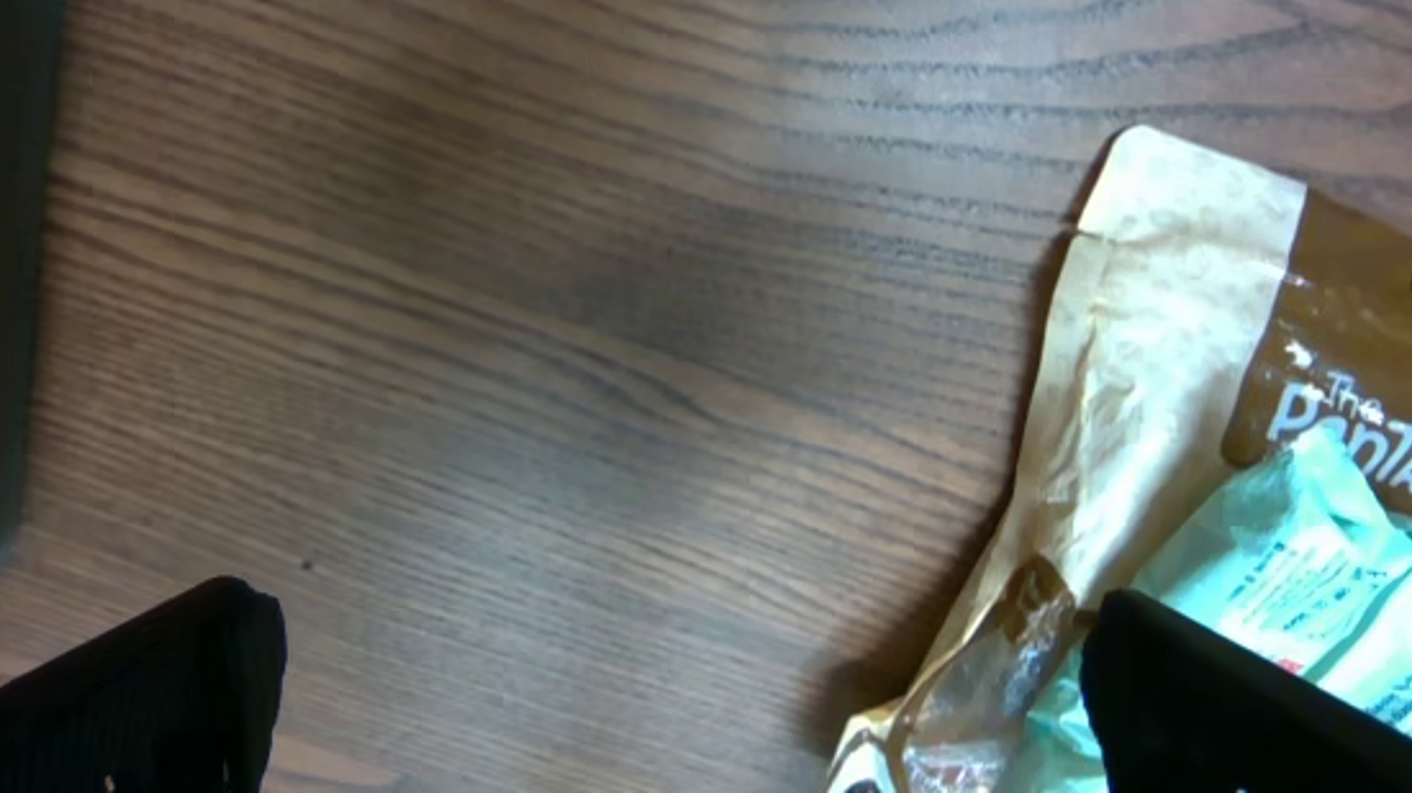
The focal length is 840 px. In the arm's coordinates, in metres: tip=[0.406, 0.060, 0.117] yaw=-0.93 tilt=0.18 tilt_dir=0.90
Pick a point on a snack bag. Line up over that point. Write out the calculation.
Snack bag: at (1264, 319)
Going straight down, the gripper lands at: (689, 332)
Error right in the picture ~ 0.131 m
Error up in the picture ~ 0.011 m
Picture right, in the arm's axes = (cos(yaw), sin(yaw)) = (cos(-0.93), sin(-0.93)) = (0.598, -0.802)
Picture up, in the arm's axes = (-sin(yaw), cos(yaw)) = (0.802, 0.598)
Move = error right * picture right + error up * picture up = 0.131 * (0.598, -0.802) + 0.011 * (0.802, 0.598) = (0.087, -0.098) m
Goal = tip + move = (0.406, 0.060) + (0.087, -0.098) = (0.493, -0.038) m
Distance to move = sqrt(0.087**2 + (-0.098)**2) = 0.131 m
Lined up already (within 0.02 m)? 0.131 >= 0.02, so no
